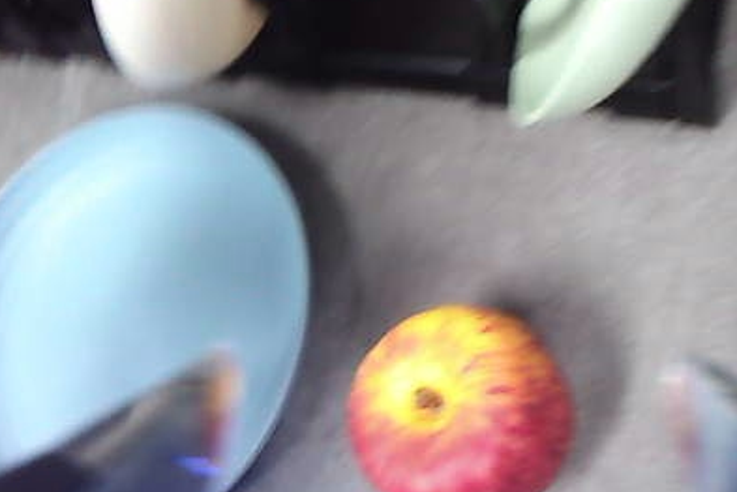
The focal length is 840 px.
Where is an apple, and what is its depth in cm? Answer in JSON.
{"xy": [462, 412], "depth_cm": 25.6}
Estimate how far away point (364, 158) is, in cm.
37.5
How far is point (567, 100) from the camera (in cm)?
24.0
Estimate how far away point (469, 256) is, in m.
0.34
